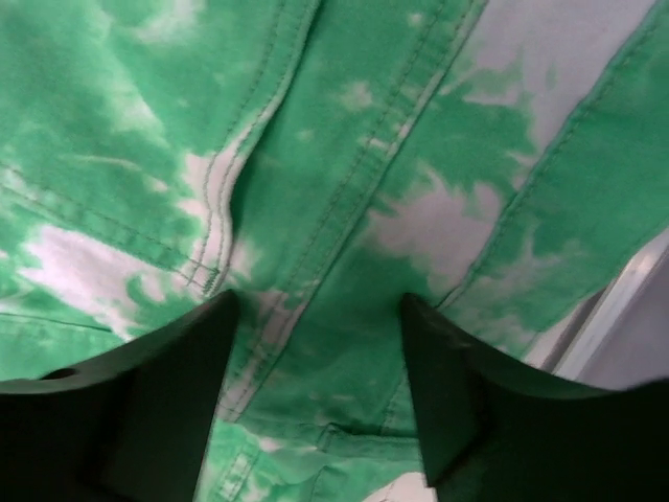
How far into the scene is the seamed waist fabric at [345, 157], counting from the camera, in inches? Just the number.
4.7
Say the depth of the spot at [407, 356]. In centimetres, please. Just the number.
14.0
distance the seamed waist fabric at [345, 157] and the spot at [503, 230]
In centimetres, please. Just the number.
5.7
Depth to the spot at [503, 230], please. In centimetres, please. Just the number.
13.2
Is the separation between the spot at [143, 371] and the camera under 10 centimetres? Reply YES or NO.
YES
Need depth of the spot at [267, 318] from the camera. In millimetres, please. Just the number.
147
